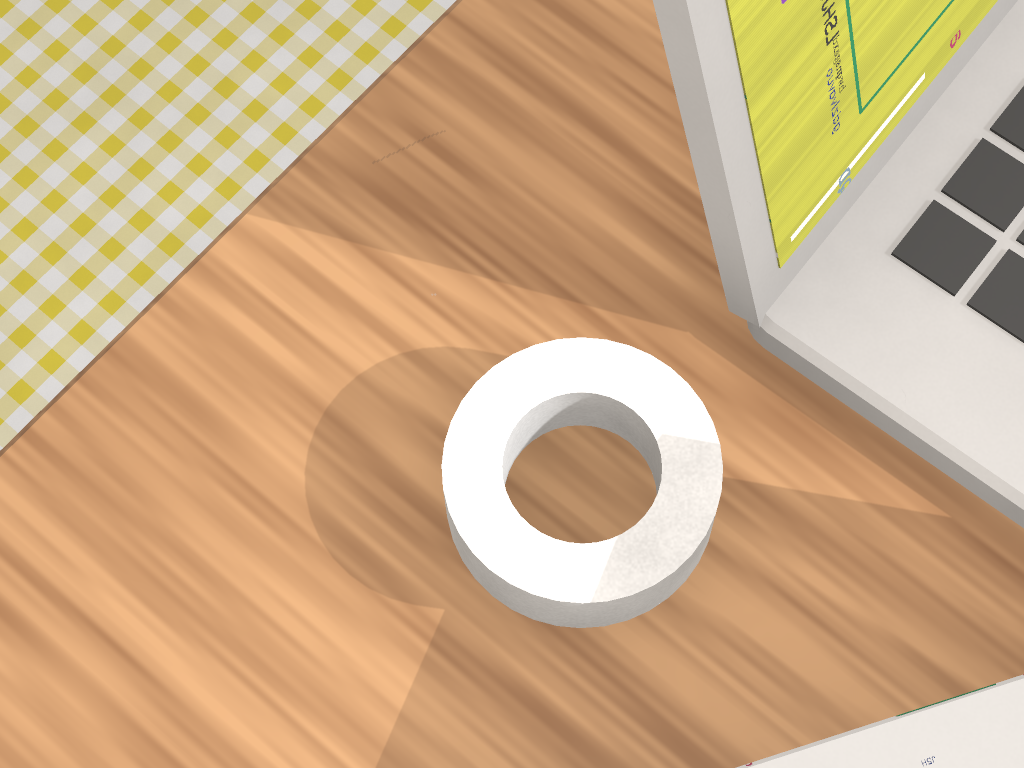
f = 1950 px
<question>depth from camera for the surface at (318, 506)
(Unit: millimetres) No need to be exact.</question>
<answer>407</answer>
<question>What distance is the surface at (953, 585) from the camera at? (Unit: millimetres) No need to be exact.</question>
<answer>399</answer>
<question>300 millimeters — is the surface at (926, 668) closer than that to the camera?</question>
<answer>No.</answer>
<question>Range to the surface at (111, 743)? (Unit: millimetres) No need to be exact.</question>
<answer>389</answer>
